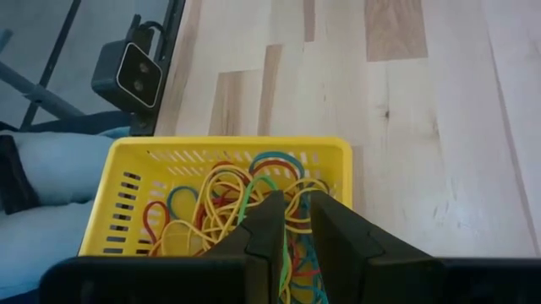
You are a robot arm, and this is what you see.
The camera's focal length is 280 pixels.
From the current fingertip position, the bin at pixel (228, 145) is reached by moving 3.6 cm left, 0.3 cm up and 5.8 cm forward.
